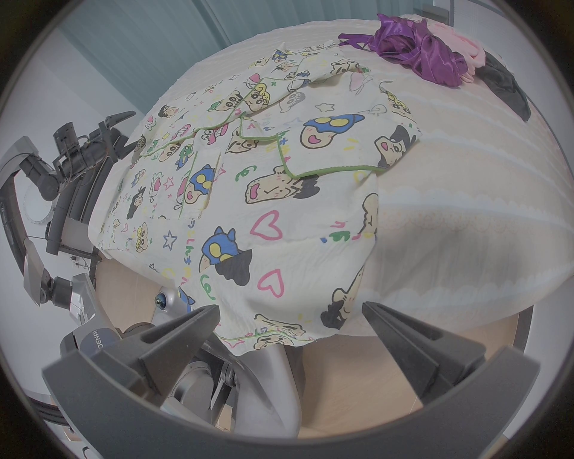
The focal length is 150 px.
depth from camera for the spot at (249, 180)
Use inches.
Around 5.2in.

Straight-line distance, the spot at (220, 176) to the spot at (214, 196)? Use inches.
Around 0.9in.

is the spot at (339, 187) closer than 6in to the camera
Yes.

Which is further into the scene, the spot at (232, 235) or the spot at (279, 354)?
The spot at (279, 354).

